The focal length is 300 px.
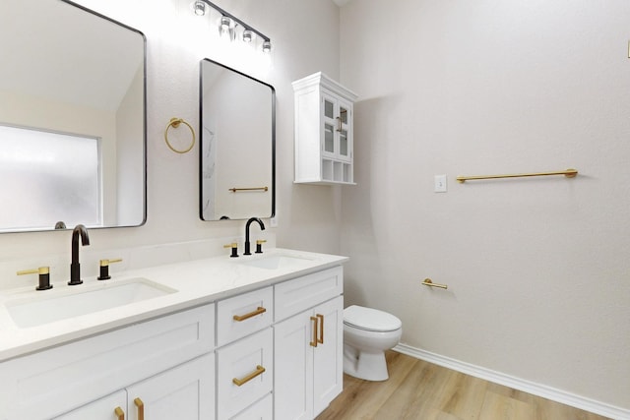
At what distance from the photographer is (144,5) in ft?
4.39

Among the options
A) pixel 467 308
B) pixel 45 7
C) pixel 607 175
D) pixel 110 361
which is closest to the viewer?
pixel 110 361

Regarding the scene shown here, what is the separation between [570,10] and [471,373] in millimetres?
2245

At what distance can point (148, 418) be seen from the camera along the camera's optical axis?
0.82 metres

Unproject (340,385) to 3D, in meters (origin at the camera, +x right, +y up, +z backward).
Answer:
(0.13, -0.94, -1.61)

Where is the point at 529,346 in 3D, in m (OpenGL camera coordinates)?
(1.29, -0.82, -1.81)

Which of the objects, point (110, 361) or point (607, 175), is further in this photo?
point (607, 175)

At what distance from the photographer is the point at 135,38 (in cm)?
130

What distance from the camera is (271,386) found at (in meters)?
1.20

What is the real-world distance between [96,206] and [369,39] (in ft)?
7.38

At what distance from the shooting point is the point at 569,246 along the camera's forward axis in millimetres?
1686

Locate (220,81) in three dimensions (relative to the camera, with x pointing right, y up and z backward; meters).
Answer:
(-0.51, 0.70, -1.64)

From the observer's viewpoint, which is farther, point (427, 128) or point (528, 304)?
point (427, 128)

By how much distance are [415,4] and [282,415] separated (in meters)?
2.69

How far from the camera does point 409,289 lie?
224 cm

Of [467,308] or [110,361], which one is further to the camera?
[467,308]

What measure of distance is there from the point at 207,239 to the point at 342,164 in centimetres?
112

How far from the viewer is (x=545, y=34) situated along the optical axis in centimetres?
175

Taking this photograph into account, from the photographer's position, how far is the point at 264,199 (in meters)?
1.91

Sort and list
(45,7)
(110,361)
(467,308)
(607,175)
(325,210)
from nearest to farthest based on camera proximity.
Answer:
1. (110,361)
2. (45,7)
3. (607,175)
4. (467,308)
5. (325,210)

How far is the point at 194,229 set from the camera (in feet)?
5.06

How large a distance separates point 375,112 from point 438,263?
1248 millimetres

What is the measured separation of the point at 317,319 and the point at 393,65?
1.94 metres
